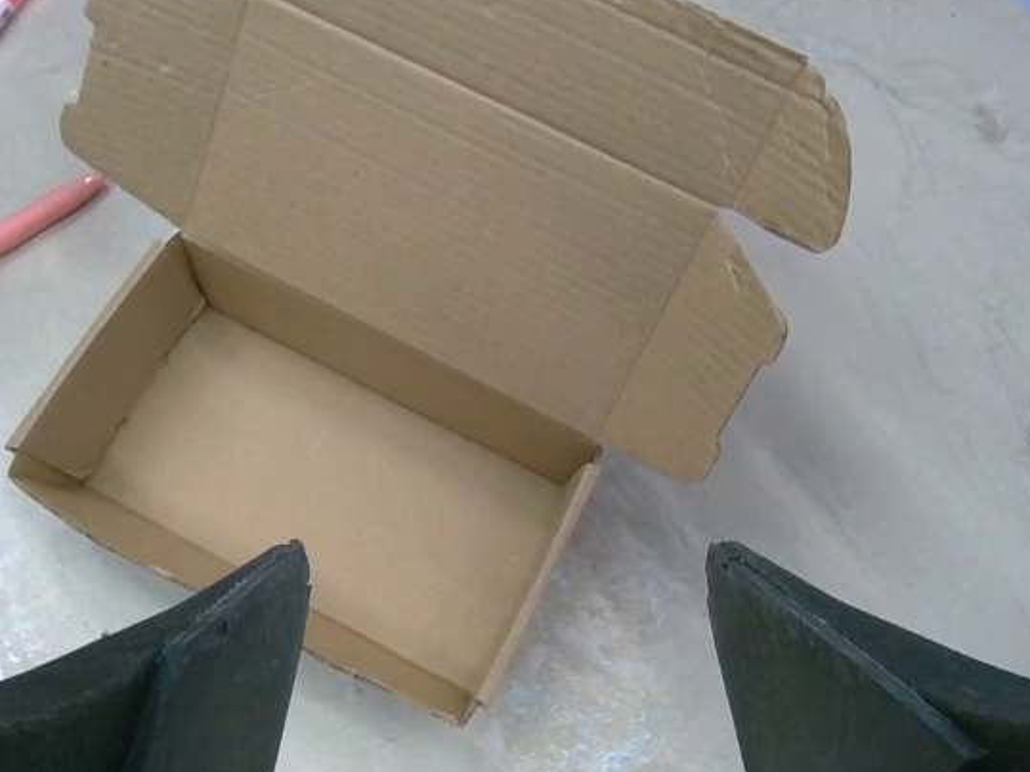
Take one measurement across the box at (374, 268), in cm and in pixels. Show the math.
True size ≈ 24.3 cm
Endpoints: (63, 119), (717, 432)
Apparent size = √((717 - 63)² + (432 - 119)²) = 725 px
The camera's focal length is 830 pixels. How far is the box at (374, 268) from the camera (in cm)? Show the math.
Depth = focal length · true size / apparent size = 830 · 24.3 / 725 = 27.8 cm
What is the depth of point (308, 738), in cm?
30.3
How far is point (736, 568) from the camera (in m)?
0.132
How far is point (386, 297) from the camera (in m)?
0.296
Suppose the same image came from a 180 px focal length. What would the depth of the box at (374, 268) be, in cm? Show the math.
Depth = focal length · true size / apparent size = 180 · 24.3 / 725 = 6.0 cm
